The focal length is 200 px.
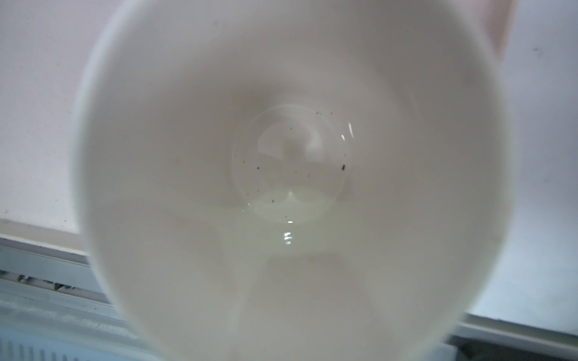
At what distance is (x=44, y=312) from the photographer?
0.17 m

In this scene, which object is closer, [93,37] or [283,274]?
[283,274]

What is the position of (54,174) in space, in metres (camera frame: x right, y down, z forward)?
(-0.169, 0.003, 0.151)

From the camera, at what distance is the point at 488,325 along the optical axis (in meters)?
0.14

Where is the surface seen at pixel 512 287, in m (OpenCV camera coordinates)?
(0.152, 0.072, 0.133)

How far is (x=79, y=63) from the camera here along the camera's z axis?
0.452 ft

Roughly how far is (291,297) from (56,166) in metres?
0.19

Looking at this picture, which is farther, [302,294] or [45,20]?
[45,20]

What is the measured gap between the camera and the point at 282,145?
0.408ft

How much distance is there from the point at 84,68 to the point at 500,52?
260mm

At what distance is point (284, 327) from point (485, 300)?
0.493 feet

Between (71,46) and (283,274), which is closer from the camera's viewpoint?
(283,274)

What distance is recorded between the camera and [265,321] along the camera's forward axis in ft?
0.23

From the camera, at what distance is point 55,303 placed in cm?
17.1

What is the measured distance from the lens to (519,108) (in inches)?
4.66

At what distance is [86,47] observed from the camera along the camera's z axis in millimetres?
136

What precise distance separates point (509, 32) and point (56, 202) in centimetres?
31.8
